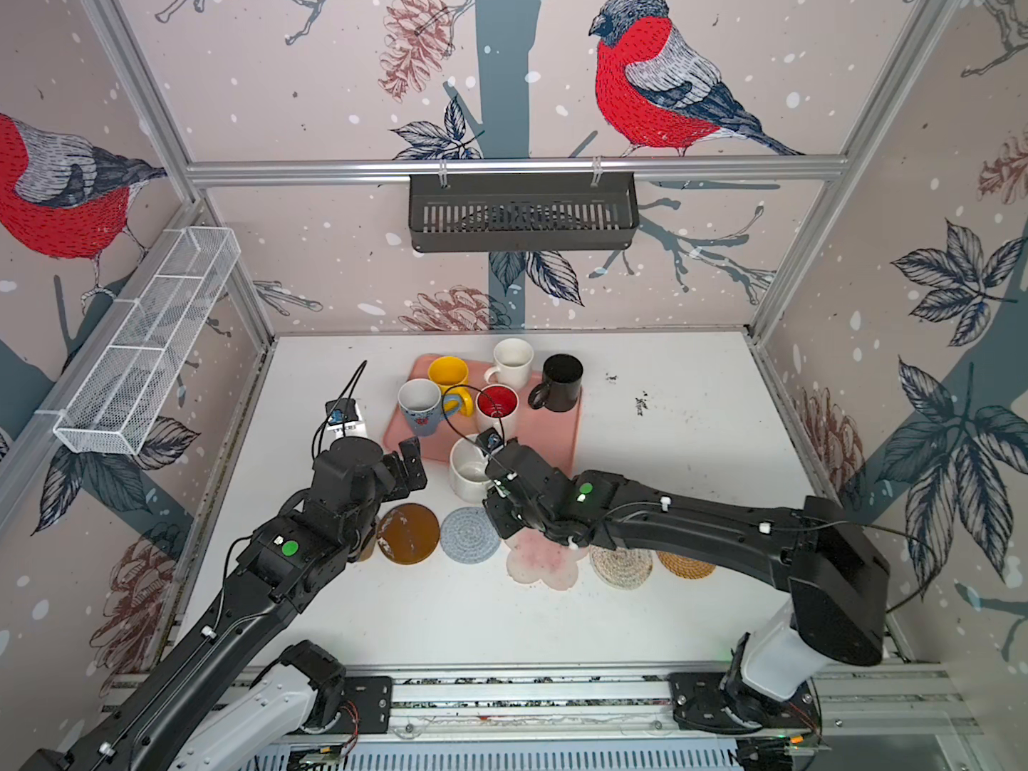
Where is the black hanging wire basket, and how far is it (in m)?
(449, 214), 0.963 m
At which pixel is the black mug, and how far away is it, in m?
(559, 388), 1.043 m
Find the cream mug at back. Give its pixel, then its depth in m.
(513, 357), 1.097 m
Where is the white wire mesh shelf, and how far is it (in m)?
(114, 408), 0.709 m
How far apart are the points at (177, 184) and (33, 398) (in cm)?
47.6
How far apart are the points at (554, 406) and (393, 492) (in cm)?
50.3
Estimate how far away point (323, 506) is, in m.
0.536
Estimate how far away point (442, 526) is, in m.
0.923
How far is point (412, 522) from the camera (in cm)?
92.7
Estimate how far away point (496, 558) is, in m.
0.890
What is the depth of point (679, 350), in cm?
120.8
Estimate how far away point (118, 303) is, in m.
0.778
